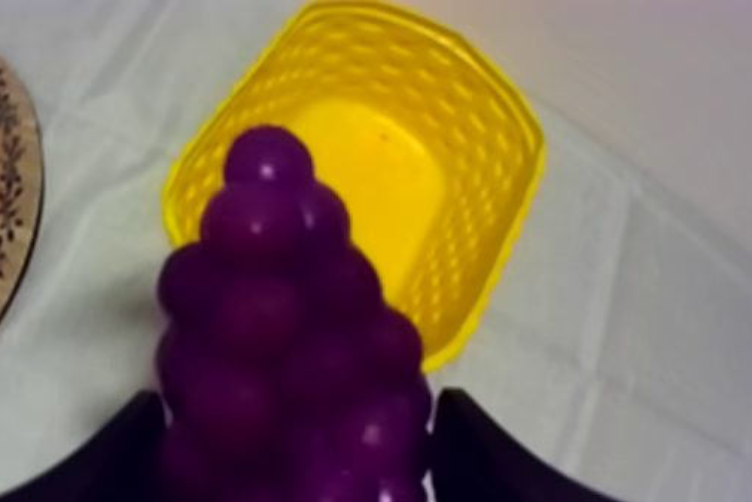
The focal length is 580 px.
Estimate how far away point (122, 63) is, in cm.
39.7
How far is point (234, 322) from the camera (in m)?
0.105
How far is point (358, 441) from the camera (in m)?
0.106
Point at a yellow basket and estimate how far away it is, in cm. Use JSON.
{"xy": [407, 113], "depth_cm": 41.5}
